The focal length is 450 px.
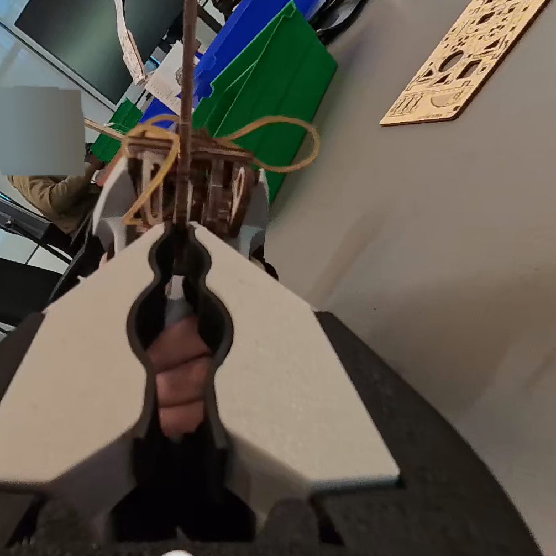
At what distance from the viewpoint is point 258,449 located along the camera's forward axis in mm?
68

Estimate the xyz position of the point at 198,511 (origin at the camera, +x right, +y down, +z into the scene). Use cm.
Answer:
(-5.1, 14.2, 26.6)

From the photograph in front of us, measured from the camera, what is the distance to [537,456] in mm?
195

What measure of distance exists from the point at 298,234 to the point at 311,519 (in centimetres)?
38.3

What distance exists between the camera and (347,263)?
0.354 m

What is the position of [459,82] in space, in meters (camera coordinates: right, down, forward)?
(0.132, -0.151, 0.379)

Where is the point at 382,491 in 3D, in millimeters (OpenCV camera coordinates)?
(14, 30, 68)

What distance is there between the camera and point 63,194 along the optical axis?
199.6cm

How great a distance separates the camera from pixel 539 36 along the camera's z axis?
347 mm

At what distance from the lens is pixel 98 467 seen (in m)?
0.063

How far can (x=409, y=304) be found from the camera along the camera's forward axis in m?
0.286

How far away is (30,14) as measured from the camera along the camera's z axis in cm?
310.5

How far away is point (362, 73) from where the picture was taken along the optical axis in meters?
0.548
